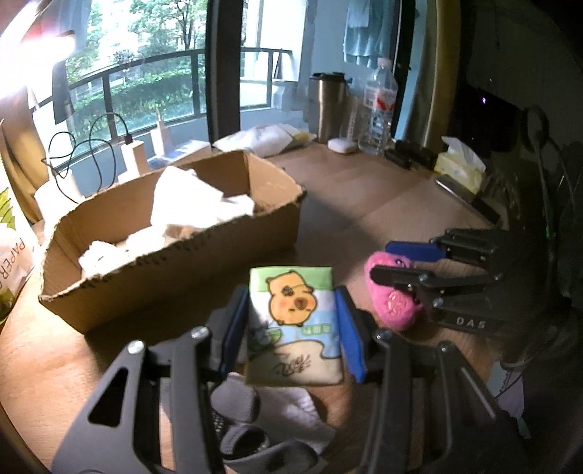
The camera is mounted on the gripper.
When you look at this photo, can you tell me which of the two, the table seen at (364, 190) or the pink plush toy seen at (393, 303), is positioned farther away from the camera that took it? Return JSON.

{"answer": "table"}

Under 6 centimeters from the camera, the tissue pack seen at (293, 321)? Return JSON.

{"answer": false}

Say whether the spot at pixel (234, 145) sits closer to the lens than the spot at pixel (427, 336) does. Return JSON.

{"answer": false}

